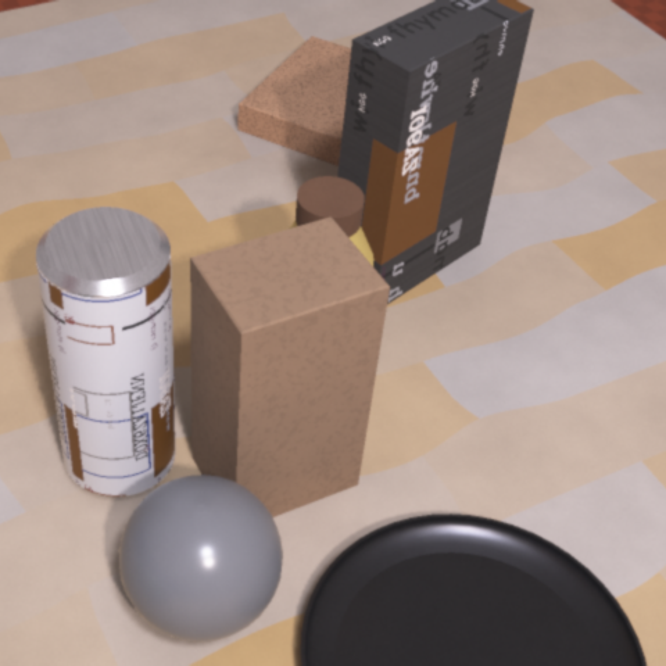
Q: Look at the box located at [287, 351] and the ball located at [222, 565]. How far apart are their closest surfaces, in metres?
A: 0.005
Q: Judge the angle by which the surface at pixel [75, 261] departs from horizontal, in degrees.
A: 0
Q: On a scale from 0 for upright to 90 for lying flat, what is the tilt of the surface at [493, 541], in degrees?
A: 65
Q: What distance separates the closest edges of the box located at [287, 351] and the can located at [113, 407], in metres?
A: 0.008
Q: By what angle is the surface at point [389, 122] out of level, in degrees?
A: 90
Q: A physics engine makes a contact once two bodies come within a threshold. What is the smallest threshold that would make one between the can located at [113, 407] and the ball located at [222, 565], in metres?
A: 0.028
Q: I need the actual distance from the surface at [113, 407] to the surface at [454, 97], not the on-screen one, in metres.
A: 0.226
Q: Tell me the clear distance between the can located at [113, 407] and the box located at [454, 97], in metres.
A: 0.139
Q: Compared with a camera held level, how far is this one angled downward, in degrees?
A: 44
